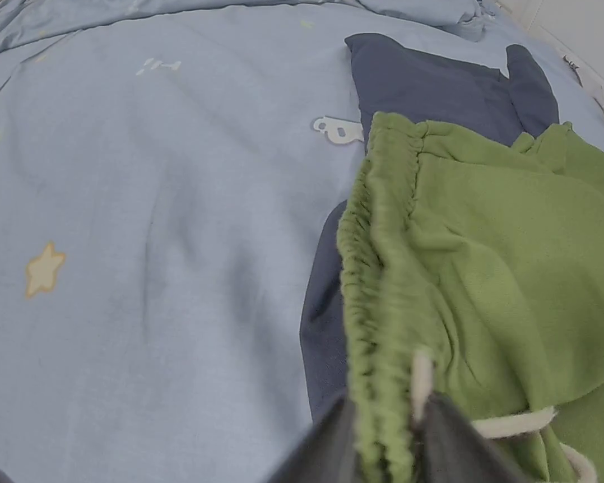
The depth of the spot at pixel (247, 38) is 326 mm.
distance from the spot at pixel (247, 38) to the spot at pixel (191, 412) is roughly 382 mm
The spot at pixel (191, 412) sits 115 mm from the camera.
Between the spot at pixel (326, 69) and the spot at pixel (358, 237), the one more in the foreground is the spot at pixel (358, 237).
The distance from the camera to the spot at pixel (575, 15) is 372 mm.
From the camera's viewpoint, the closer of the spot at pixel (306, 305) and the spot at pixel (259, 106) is the spot at pixel (306, 305).
